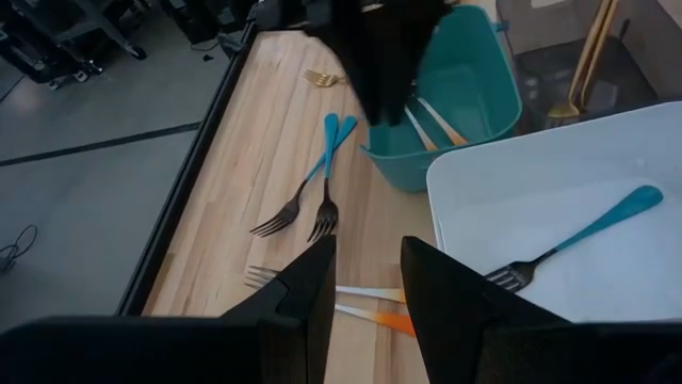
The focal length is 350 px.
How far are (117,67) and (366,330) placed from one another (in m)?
3.913

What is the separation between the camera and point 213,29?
284.9cm

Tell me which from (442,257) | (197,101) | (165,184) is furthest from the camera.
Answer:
(197,101)

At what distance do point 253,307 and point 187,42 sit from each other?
3.562 m

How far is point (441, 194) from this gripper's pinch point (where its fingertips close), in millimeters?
202

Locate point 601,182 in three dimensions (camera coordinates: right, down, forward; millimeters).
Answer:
(225, -11, 298)

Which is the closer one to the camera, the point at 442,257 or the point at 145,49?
the point at 442,257

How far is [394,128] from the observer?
42.3cm

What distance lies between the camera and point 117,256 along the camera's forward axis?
178.4 centimetres

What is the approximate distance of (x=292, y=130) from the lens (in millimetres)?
503

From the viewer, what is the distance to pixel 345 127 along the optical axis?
46.3cm

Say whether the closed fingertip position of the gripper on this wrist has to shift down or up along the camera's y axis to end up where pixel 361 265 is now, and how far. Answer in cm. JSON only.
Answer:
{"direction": "down", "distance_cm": 5.1}

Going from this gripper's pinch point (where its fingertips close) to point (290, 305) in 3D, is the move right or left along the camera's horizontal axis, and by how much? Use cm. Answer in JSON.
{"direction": "left", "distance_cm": 2.0}

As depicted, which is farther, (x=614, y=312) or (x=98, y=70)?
(x=98, y=70)

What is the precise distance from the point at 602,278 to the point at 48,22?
4212 millimetres

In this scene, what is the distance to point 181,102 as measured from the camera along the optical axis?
246.1 cm

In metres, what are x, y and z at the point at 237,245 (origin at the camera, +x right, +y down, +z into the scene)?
(-0.130, 0.062, 0.421)

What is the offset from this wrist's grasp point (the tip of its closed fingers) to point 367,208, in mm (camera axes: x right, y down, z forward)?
(16, -4, 275)

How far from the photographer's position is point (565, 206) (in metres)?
0.307

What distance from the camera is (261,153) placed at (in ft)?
1.640

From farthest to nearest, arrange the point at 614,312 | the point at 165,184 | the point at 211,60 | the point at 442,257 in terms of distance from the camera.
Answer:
1. the point at 211,60
2. the point at 165,184
3. the point at 614,312
4. the point at 442,257

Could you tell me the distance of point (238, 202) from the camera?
0.461m

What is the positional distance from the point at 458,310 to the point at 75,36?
168.60 inches

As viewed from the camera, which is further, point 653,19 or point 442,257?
point 653,19

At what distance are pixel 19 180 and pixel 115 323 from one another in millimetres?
3632

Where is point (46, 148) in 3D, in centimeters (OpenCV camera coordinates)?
(-245.9, -38.5, 282.8)

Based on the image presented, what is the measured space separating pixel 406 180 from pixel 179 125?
7.589ft
